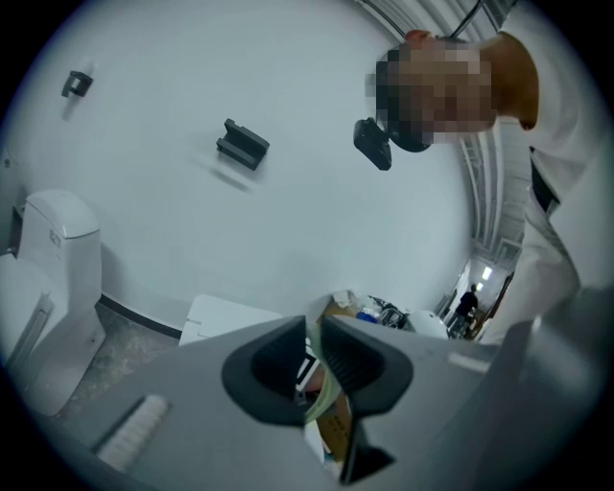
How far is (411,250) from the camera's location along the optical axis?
107.9 centimetres

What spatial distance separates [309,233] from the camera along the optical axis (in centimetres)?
69.6

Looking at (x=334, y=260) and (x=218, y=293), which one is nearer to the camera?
(x=218, y=293)

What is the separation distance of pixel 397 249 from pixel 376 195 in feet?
1.591

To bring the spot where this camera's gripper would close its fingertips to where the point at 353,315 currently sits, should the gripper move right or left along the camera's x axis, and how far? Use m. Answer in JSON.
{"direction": "right", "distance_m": 0.233}

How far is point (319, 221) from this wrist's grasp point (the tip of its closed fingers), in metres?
0.611

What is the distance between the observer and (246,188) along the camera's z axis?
1.739ft

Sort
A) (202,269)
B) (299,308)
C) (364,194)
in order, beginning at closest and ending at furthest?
(202,269), (364,194), (299,308)

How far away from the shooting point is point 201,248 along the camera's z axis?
1.759 feet

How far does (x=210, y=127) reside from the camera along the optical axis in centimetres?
39.3

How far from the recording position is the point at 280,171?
55.4 cm

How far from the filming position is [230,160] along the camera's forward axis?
1.547 ft

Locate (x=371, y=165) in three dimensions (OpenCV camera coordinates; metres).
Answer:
(0.331, -0.440, 0.692)

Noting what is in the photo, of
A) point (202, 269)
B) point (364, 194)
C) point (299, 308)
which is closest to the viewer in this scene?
point (202, 269)

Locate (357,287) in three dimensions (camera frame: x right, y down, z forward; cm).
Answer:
(32.5, 28.9, 96.2)

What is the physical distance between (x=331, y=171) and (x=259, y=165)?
324mm

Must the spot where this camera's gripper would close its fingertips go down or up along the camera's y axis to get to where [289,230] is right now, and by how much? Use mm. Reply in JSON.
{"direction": "up", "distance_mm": 124}

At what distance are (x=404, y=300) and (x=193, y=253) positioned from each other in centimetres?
183.6

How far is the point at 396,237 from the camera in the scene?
94.7 centimetres

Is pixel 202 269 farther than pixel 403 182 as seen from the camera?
No

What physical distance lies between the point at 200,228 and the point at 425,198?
1491 millimetres

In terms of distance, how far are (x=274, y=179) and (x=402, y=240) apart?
0.973 m

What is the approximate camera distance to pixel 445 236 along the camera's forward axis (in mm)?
1338

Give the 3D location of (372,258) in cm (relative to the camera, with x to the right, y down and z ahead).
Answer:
(41.4, 8.4, 92.0)

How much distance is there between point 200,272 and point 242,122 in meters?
0.666

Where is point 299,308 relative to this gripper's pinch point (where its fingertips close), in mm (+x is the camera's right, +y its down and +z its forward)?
(-75, 328, 729)

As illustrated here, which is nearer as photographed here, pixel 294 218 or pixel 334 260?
pixel 294 218
